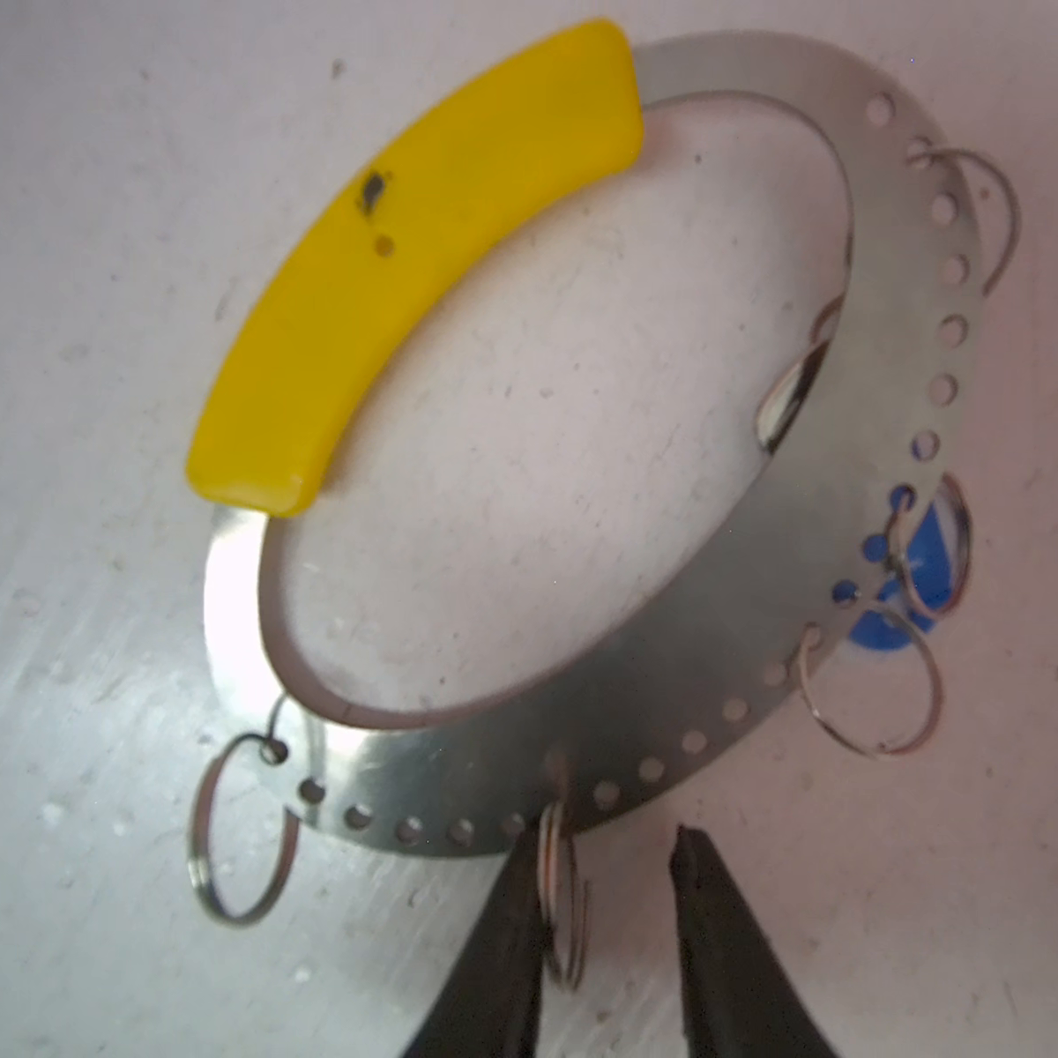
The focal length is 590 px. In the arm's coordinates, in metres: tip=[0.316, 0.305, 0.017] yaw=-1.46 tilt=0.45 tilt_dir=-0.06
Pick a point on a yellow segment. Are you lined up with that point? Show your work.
Yellow segment: pixel (540, 126)
Spot straight below the gripper: (594, 846)
Offset right in the picture ≈ -0.008 m
Offset up in the picture ≈ 0.103 m
Picture right, in the arm's axes = (cos(yaw), sin(yaw)) = (cos(-1.46), sin(-1.46)) = (0.111, -0.994)
Picture up, in the arm's axes = (-sin(yaw), cos(yaw)) = (0.994, 0.111)
Move = offset right × picture right + offset up × picture up = -0.008 × (0.111, -0.994) + 0.103 × (0.994, 0.111) = (0.101, 0.019) m
New position = tip + move = (0.316, 0.305) + (0.101, 0.019) = (0.417, 0.324) m
Length of the move = √(0.101² + 0.019²) = 0.103 m
Lined up (within 0.02 m)? 0.103 ≥ 0.02, so no
